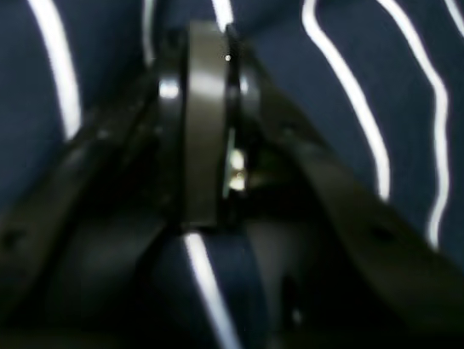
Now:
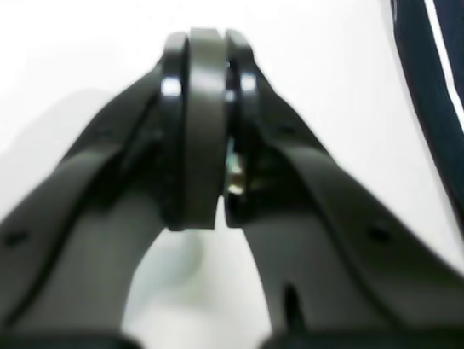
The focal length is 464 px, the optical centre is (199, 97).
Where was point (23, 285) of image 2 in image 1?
on the gripper
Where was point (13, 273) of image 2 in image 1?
on the gripper
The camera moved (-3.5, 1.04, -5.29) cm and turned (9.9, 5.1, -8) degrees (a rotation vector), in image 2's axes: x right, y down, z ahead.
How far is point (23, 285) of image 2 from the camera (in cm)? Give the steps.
In image 1: it moves with the camera, so can't triangulate
Estimated depth ≈ 5.5 cm
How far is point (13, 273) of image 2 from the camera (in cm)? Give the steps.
In image 1: it moves with the camera, so can't triangulate
Estimated depth ≈ 5.7 cm
